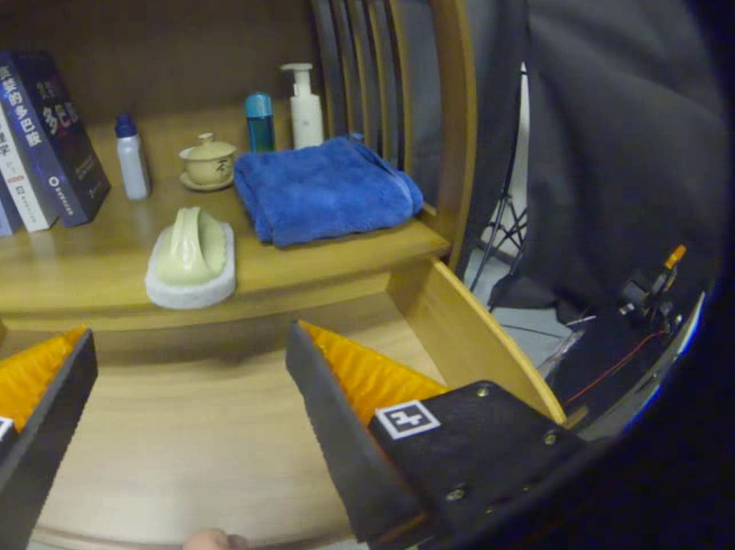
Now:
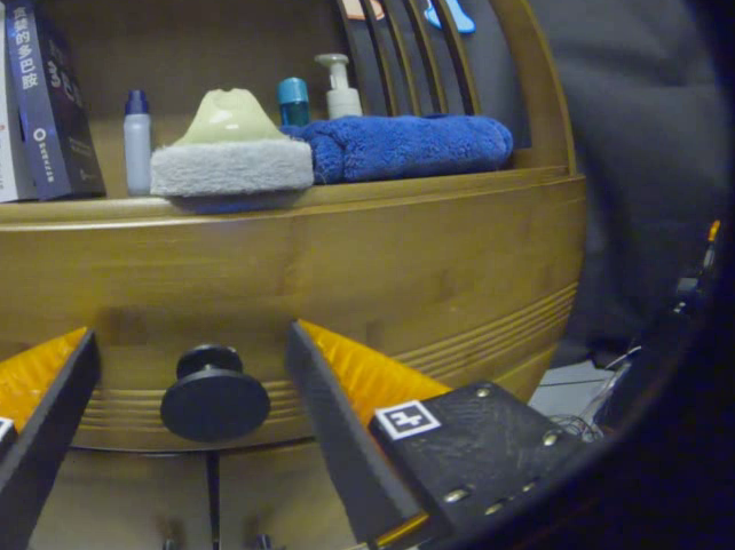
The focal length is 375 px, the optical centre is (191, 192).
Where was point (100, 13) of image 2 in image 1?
[75, 21]
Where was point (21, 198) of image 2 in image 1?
[51, 226]
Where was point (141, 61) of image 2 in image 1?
[122, 68]
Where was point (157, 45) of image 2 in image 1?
[135, 50]
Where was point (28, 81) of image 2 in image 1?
[32, 139]
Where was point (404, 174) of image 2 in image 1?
[316, 242]
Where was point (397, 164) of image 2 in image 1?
[310, 238]
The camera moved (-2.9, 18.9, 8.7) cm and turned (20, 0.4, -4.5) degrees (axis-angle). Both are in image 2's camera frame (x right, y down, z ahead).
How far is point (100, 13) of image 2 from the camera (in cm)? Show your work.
Same point in image 1: (75, 21)
Lens distortion: too large to triangulate
Depth ≈ 50.7 cm
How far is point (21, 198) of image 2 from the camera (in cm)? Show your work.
Same point in image 1: (51, 226)
Lens distortion: too large to triangulate
Depth ≈ 34.6 cm
